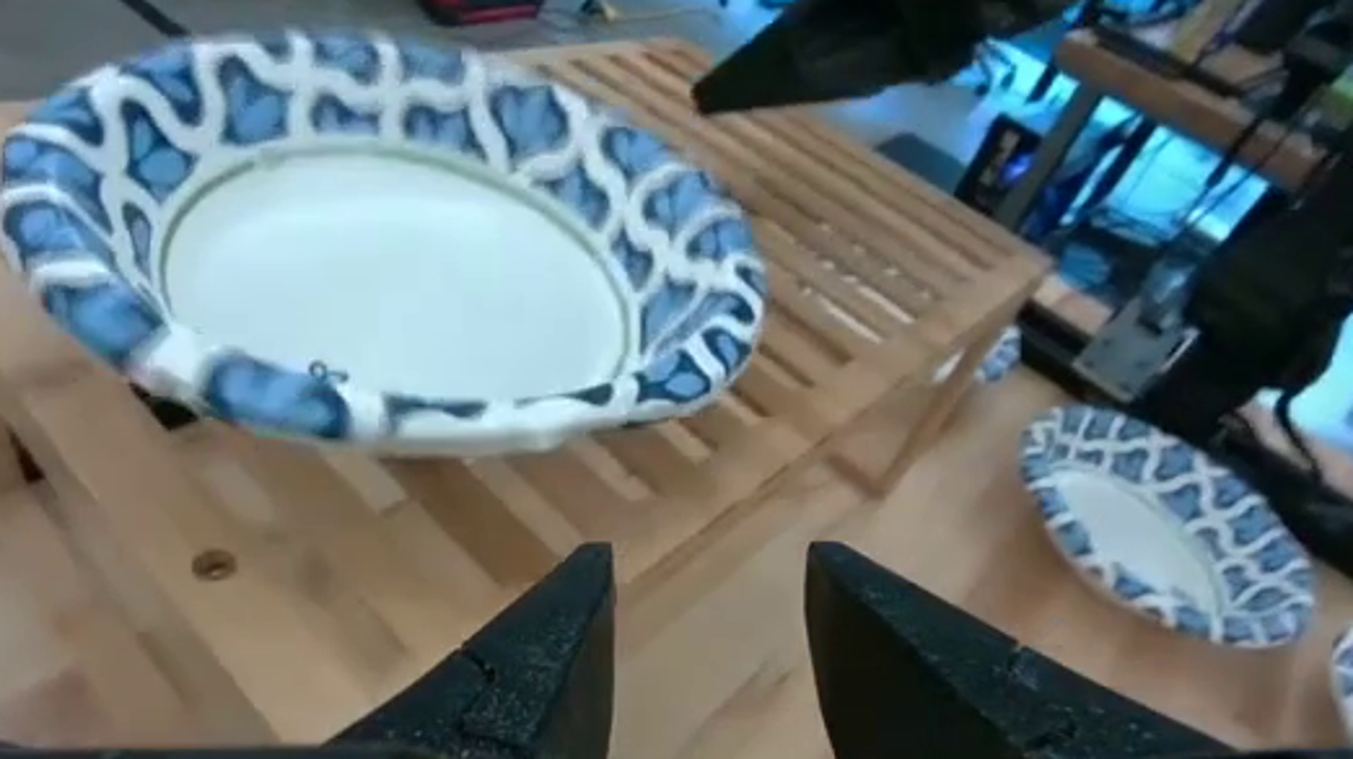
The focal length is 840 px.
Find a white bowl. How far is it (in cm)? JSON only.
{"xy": [353, 234], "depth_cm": 26.3}
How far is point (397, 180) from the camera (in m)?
0.281
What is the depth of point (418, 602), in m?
0.184
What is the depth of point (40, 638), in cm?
32.5
